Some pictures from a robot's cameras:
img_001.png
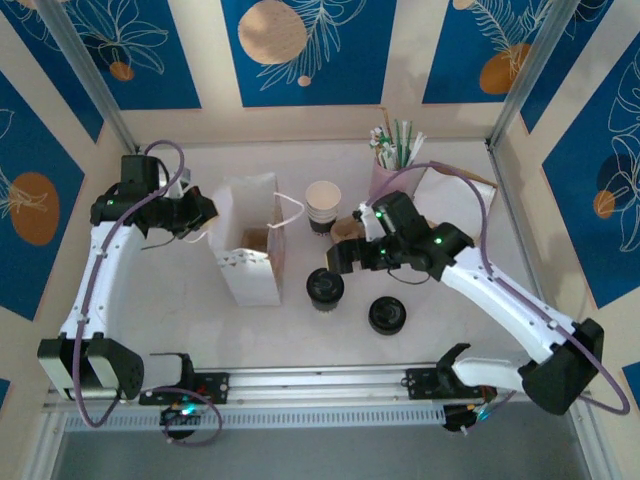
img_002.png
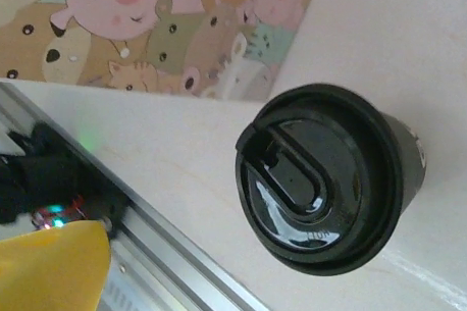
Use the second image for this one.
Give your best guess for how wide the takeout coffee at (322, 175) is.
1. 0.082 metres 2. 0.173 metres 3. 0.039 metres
1. 0.082 metres

